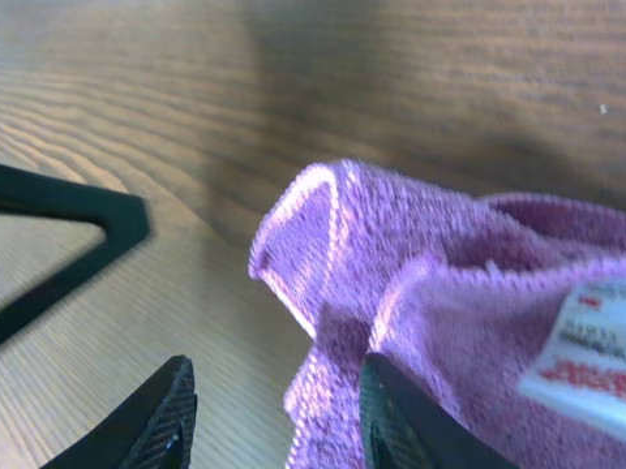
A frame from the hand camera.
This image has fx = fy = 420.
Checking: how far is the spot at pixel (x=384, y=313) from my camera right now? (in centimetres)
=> 11.4 centimetres
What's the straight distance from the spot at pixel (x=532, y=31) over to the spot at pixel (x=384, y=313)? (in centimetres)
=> 12.1 centimetres
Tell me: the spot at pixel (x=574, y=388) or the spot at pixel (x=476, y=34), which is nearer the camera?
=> the spot at pixel (x=574, y=388)
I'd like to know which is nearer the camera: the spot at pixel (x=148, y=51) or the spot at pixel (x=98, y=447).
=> the spot at pixel (x=98, y=447)
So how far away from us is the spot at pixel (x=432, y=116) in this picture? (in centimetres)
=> 17.1 centimetres
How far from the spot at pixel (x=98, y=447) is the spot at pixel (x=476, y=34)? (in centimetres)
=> 18.2 centimetres
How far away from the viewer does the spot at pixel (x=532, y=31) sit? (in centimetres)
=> 16.0 centimetres
